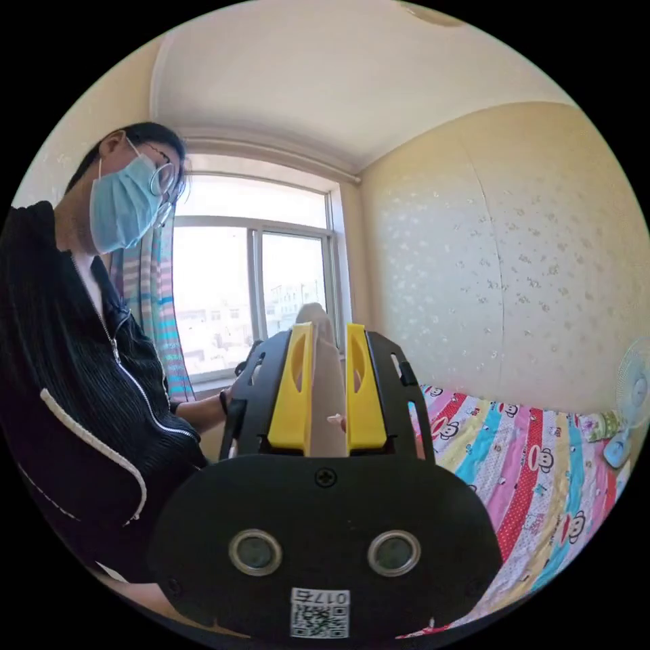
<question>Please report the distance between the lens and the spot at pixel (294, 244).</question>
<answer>roughly 1706 millimeters</answer>
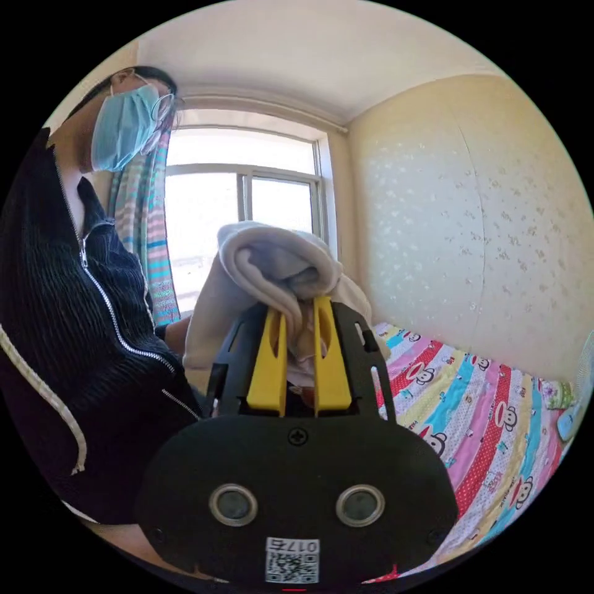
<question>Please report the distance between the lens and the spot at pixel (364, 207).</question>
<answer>roughly 1538 millimeters</answer>
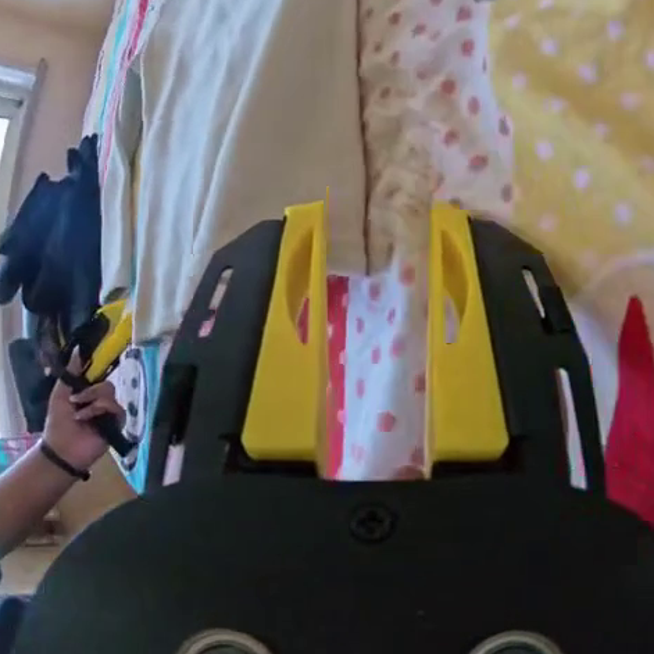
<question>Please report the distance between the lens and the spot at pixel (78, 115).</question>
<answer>roughly 1343 millimeters</answer>
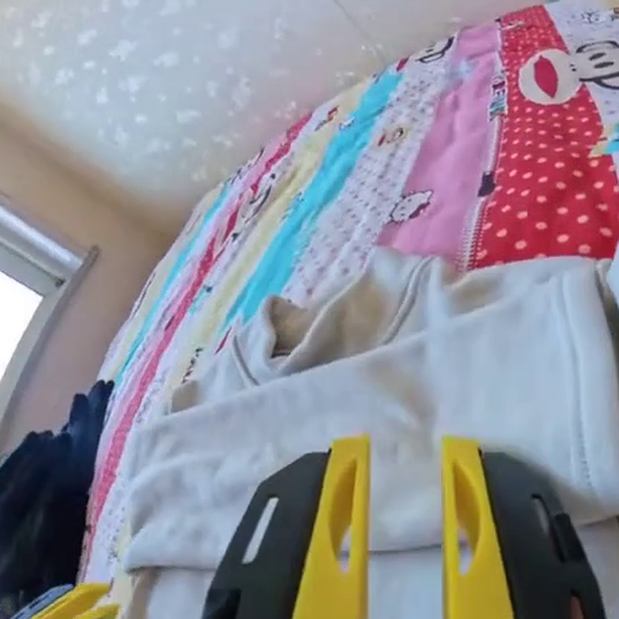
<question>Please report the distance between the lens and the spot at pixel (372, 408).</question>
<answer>roughly 178 millimeters</answer>
